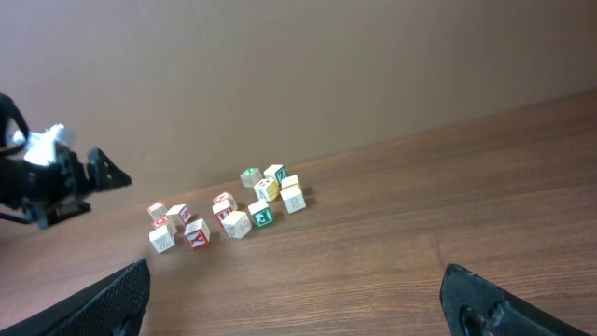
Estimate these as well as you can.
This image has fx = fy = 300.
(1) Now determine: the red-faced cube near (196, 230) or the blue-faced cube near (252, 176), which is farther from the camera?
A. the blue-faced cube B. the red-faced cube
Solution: A
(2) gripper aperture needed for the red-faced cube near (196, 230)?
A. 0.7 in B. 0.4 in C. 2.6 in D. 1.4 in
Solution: D
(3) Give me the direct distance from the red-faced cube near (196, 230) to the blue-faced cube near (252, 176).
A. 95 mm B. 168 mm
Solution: B
